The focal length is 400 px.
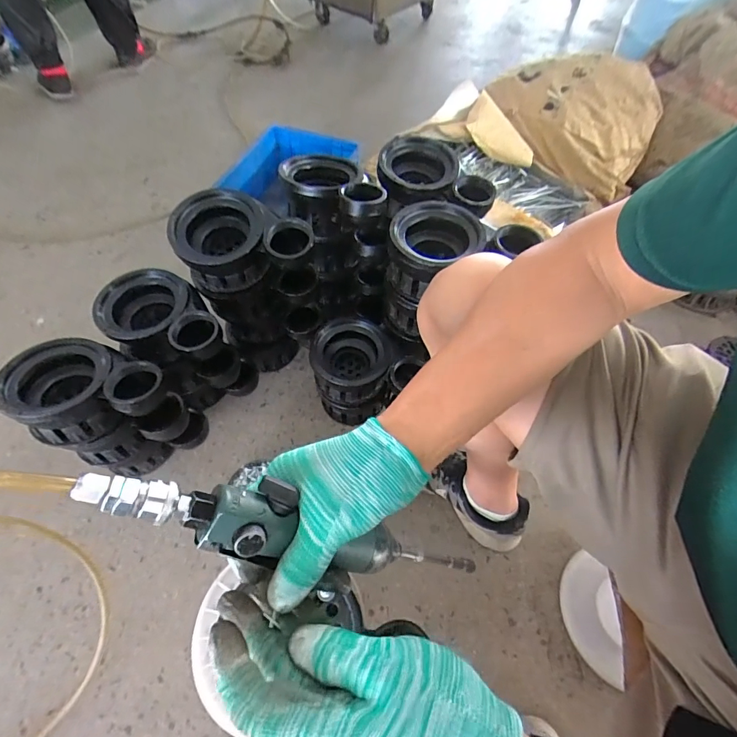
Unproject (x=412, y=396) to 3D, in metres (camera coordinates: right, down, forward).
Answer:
(0.033, 0.021, 0.296)

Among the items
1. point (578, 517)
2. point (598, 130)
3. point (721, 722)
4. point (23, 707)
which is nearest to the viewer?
point (721, 722)

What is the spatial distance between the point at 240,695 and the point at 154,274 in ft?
2.10

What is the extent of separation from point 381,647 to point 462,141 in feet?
4.24

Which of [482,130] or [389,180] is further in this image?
[482,130]

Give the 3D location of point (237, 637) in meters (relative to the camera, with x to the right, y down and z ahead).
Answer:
(-0.075, 0.155, 0.231)

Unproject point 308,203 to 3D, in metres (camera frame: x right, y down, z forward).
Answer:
(-0.105, -0.287, 0.696)

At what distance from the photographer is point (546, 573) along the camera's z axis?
2.264ft

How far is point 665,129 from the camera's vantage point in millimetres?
1078

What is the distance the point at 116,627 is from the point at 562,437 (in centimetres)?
71.9

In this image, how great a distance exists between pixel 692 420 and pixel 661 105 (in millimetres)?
1151

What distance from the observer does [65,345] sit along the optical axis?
1.993ft

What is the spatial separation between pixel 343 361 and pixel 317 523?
0.54 meters

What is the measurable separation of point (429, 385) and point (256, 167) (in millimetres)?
1159

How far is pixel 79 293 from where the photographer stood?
1097mm

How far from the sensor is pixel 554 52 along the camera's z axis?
2.03 m

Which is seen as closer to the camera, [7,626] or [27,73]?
[7,626]

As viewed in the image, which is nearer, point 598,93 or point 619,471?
point 619,471

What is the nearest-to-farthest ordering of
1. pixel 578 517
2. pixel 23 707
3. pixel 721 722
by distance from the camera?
pixel 721 722, pixel 578 517, pixel 23 707

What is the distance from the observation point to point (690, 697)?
33.7cm

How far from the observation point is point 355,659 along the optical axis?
0.689 ft

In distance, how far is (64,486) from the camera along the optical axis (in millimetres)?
207

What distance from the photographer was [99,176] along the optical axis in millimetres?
1229
